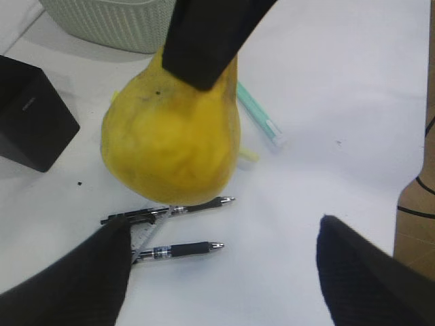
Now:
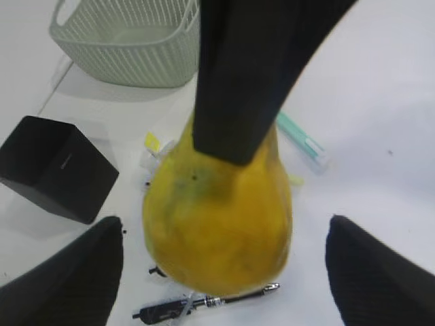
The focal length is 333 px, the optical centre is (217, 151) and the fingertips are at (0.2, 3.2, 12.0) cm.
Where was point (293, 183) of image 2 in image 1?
[249, 157]
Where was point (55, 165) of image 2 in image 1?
[17, 105]
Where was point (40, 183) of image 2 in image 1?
[0, 120]
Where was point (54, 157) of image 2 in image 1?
[18, 96]
